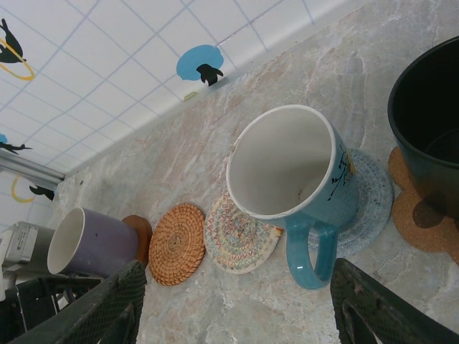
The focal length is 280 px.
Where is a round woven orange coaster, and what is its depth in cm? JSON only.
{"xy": [177, 244], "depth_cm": 36.6}
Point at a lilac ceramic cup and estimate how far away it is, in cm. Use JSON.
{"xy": [93, 240], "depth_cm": 34.7}
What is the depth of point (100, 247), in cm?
35.4
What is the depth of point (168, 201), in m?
0.421
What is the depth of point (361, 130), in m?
0.277
